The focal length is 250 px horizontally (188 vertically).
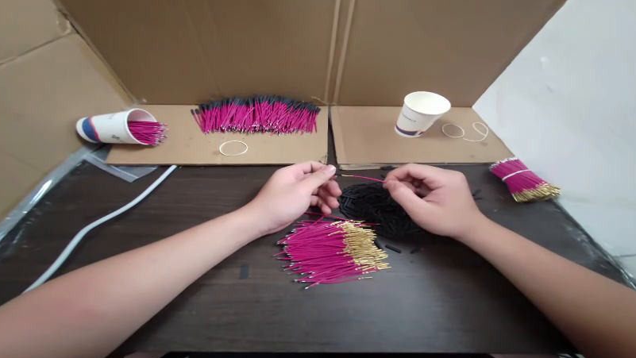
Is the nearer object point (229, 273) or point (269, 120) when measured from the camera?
point (229, 273)

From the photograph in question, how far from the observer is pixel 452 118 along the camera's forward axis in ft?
1.715

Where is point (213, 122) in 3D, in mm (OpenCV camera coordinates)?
(-192, -135, 454)

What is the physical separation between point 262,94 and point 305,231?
0.360m

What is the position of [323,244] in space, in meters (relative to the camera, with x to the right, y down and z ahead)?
(0.006, 0.104, 0.311)

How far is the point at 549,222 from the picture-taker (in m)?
0.382

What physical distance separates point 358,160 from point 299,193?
180mm

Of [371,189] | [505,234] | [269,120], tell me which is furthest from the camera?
[269,120]

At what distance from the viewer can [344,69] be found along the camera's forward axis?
0.440m

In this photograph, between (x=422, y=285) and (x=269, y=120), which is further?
(x=269, y=120)

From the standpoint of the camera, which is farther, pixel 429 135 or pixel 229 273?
pixel 429 135

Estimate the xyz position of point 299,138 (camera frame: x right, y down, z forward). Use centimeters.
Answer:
(-3.5, -9.6, 45.0)

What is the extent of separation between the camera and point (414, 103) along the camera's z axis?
409 millimetres

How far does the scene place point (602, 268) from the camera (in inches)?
13.78

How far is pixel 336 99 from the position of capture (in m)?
0.508

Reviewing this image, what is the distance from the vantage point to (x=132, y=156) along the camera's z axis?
0.407m

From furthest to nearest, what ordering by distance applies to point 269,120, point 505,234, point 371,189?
point 269,120 → point 371,189 → point 505,234

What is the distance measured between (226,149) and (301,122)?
150 mm

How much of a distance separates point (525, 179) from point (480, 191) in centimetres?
6.5

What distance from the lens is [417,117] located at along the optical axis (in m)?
0.415

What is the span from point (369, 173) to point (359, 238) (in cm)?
16.0

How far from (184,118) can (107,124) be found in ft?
0.411

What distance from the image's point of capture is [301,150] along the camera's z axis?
1.421ft
